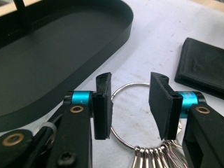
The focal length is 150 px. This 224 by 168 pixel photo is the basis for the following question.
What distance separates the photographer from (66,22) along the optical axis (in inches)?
10.86

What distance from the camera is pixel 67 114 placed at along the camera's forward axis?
6.9 centimetres

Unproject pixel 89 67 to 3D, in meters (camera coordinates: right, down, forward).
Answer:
(-0.028, -0.021, 0.193)

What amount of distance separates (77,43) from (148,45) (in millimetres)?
118

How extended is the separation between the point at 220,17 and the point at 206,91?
250 millimetres

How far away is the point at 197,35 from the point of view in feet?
0.933

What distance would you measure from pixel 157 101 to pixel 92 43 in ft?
0.592

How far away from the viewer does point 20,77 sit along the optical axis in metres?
0.195

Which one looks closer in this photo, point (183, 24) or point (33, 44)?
point (33, 44)

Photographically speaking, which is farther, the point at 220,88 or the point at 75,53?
the point at 75,53

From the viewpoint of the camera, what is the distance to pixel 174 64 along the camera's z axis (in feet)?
0.752

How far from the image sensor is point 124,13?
282 mm

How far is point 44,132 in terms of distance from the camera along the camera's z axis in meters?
0.067

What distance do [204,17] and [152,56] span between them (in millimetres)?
199

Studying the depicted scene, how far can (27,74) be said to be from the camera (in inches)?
7.82

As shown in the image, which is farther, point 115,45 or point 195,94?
point 115,45

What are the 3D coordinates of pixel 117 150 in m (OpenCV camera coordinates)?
(0.005, 0.066, 0.149)
